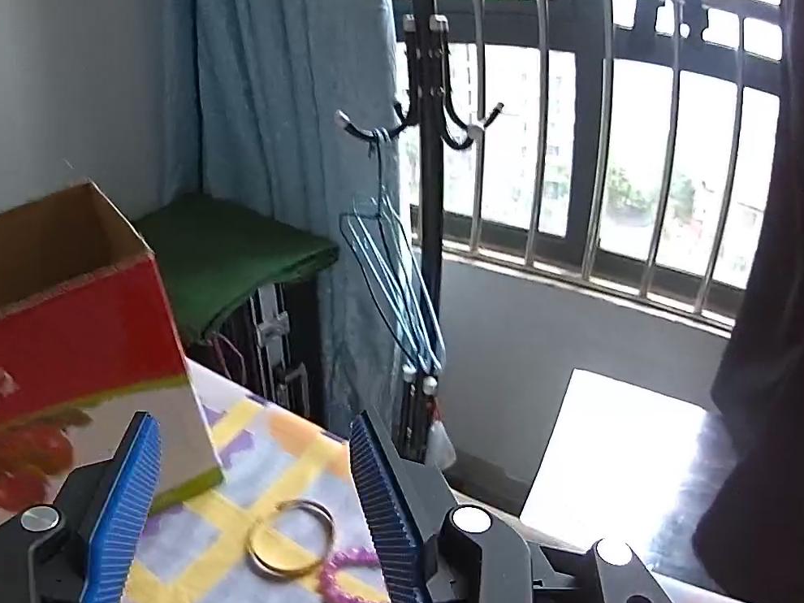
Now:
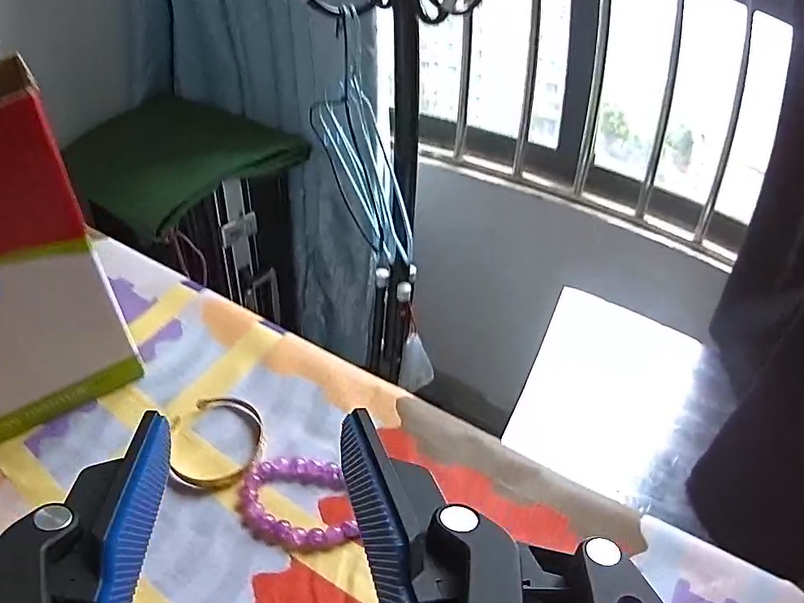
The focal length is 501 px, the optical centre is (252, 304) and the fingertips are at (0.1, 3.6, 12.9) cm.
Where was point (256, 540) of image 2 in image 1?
out of view
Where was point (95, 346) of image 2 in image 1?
[185, 459]
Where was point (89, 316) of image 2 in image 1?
[182, 434]
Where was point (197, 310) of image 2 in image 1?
[264, 423]
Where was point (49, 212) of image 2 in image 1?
[157, 350]
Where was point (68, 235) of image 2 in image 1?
[174, 371]
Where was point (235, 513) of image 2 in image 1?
[317, 594]
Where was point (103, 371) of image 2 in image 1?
[190, 480]
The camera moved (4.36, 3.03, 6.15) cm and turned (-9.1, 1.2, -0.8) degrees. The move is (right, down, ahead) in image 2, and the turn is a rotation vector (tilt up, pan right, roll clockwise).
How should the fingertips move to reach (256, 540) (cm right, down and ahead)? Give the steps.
In image 1: out of view, so can't triangulate
Estimated depth: about 24.8 cm
Right of the camera: about 0.2 cm
Down from the camera: about 12.7 cm
From the fingertips = (right, down, depth) - fingertips = (0.2, 12.7, 24.8) - (0.1, 3.6, 12.9) = (0.1, 9.1, 11.9) cm
Between the fingers? no
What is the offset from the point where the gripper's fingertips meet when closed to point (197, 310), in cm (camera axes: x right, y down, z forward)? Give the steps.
In image 1: (264, 423)
Lens distortion: small
Corrected for the turn = (264, 423) rotated by (9.1, -1.2, 0.8) degrees = (252, 341)
Disparity in x = 252 - 197 = 55 px
Pixels from centre = 252 - 252 = 0 px
Depth = (focal length * move right - pixels from centre * move ahead) / disparity = (501 * 4.36 - 0 * 6.15) / 55 = (2184.36 - 0) / 55 = 2184.36 / 55 = 39.7 cm
Right of the camera = (x - centre x) * depth / focal length = (197 - 252) * 39.7 / 501 = -4.4 cm
Down from the camera = (y - centre y) * depth / focal length = (310 - 304) * 39.7 / 501 = 0.5 cm
From the fingertips = (right, down, depth) - fingertips = (-4.4, 0.5, 39.7) - (0.1, 3.6, 12.9) = (-4.5, -3.1, 26.8) cm
Between the fingers? no
